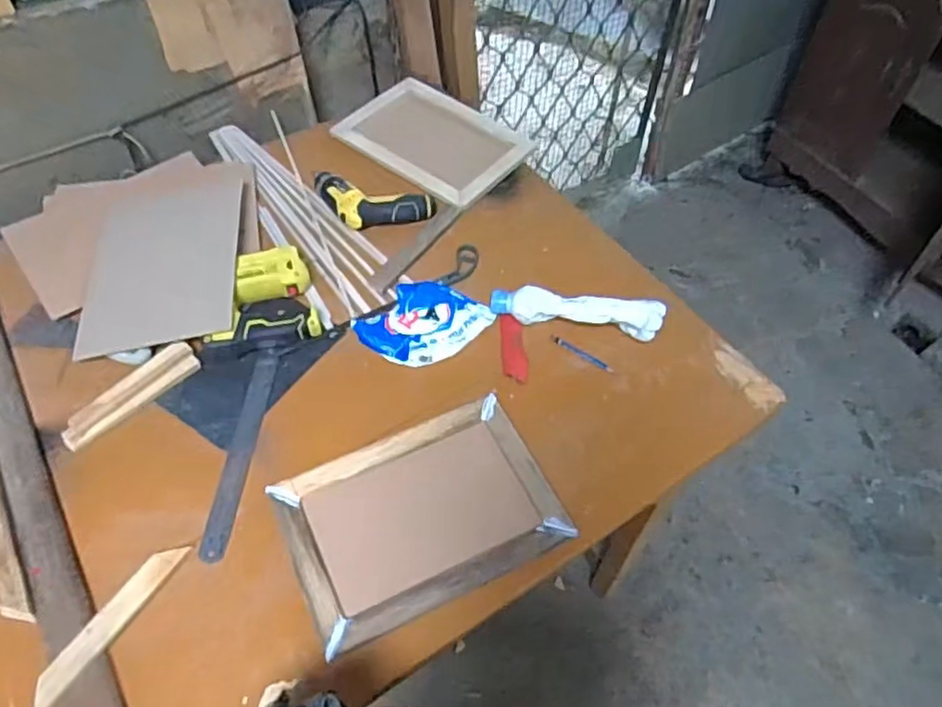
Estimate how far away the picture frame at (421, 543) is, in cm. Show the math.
Opposite edges: (295, 575), (533, 457)
Real size across the view ≈ 30.7 cm
Size in the image = sqrt((533 - 295)^2 + (575 - 457)^2) = 266 px
Focal length ≈ 680 px
Depth = focal length * real size / size in the image = 680 * 30.7 / 266 = 78.5 cm
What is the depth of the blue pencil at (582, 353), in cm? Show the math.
Opposite edges: (552, 337), (611, 370)
Real size across the view ≈ 9.2 cm
Size in the image = sqrt((611 - 552)^2 + (370 - 337)^2) = 68 px
Depth = focal length * real size / size in the image = 680 * 9.2 / 68 = 92.0 cm
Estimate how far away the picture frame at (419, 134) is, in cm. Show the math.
Opposite edges: (330, 128), (534, 147)
Real size across the view ≈ 35.2 cm
Size in the image = sqrt((534 - 330)^2 + (147 - 128)^2) = 205 px
Depth = focal length * real size / size in the image = 680 * 35.2 / 205 = 116.8 cm
